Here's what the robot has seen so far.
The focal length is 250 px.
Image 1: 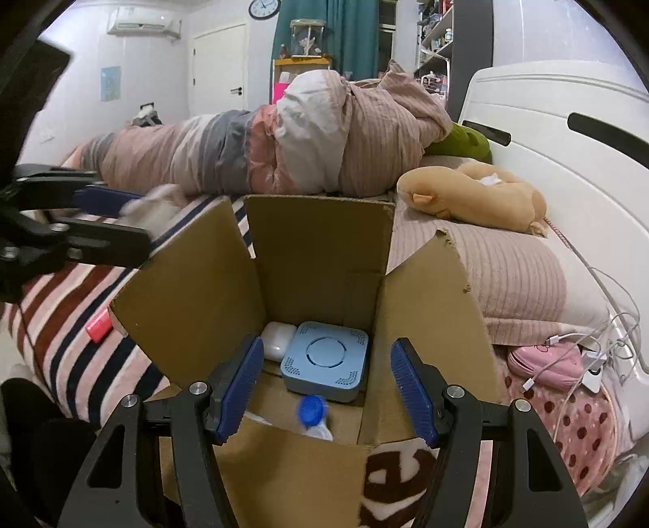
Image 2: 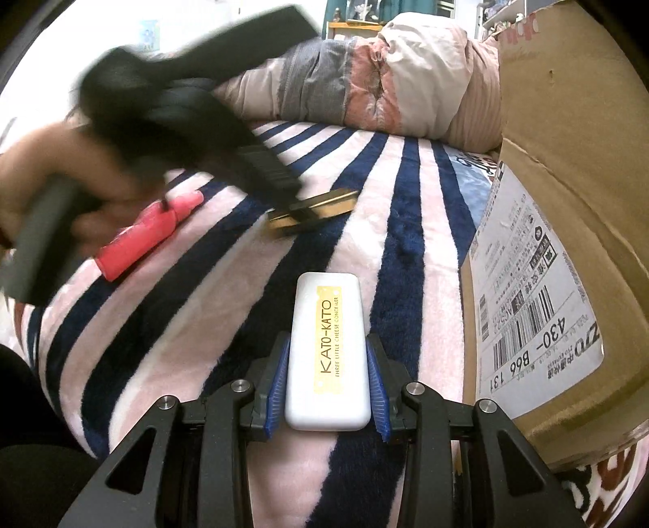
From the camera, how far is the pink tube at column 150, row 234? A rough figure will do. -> Roughly 16cm from the viewpoint.
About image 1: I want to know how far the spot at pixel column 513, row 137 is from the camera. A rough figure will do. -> It's about 57cm away.
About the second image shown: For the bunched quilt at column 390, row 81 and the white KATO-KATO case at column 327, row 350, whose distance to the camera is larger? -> My answer is the bunched quilt.
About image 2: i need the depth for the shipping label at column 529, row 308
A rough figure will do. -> About 7cm.
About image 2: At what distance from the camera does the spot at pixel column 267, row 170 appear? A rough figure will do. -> Close to 9cm.
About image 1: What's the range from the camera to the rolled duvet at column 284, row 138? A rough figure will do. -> The depth is 52cm.
